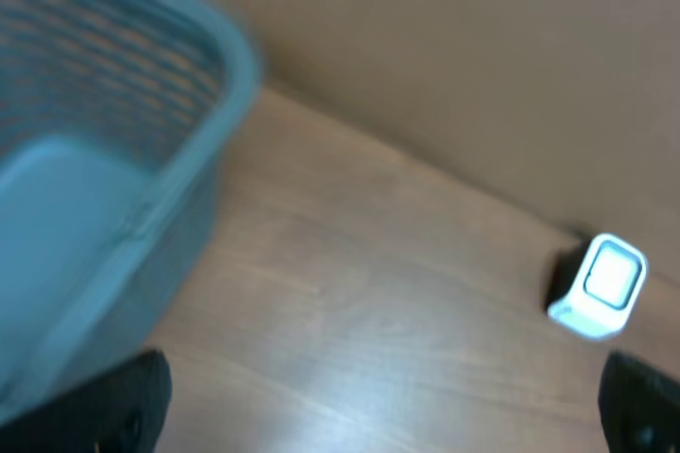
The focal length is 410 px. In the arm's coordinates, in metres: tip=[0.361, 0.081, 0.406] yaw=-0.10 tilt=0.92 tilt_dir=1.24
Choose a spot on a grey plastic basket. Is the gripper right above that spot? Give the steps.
Grey plastic basket: at (119, 79)
Where the gripper would land: (268, 404)
Offset right in the picture ≈ -0.173 m
Offset up in the picture ≈ 0.258 m
Picture right, in the arm's axes = (cos(yaw), sin(yaw)) = (cos(-0.10), sin(-0.10)) = (0.995, -0.100)
Picture up, in the arm's axes = (-sin(yaw), cos(yaw)) = (0.100, 0.995)
Move = offset right × picture right + offset up × picture up = -0.173 × (0.995, -0.100) + 0.258 × (0.100, 0.995) = (-0.146, 0.274) m
Target = tip + move = (0.361, 0.081) + (-0.146, 0.274) = (0.215, 0.355) m
Length of the move = √((-0.146)² + 0.274²) = 0.310 m
Lined up (within 0.02 m)? 0.310 ≥ 0.02, so no
